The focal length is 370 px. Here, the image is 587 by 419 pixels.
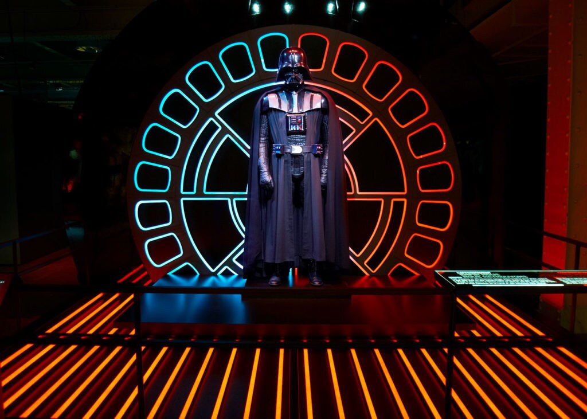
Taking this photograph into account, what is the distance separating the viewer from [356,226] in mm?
4324

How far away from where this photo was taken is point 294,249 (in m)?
3.35

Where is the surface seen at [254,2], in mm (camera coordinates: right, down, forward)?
(-422, -2256, 4008)

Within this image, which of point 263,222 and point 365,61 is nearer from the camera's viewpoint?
point 263,222

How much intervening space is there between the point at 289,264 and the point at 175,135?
2.07 metres

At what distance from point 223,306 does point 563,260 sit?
135 inches

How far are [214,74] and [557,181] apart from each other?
3842mm

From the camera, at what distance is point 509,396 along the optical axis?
2.31 metres

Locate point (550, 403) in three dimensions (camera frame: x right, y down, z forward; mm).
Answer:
(1571, 1187, 2246)

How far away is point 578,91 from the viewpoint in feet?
11.7

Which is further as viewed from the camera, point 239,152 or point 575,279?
point 239,152

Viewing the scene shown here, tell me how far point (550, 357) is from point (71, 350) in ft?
11.8

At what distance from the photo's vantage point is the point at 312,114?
3301 mm

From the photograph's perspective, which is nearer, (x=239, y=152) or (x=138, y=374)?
(x=138, y=374)

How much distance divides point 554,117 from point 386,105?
5.62 feet

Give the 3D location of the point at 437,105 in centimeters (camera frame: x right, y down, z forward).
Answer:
(160, -116, 410)

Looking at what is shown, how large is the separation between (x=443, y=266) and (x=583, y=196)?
59.1 inches

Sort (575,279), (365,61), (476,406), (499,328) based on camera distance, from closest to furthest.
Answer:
1. (575,279)
2. (476,406)
3. (499,328)
4. (365,61)

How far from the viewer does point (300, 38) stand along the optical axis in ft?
13.3

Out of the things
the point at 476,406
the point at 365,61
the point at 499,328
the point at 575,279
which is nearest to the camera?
the point at 575,279

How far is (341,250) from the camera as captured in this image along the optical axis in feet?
11.2

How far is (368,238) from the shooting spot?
433cm

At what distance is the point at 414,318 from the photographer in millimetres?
3086
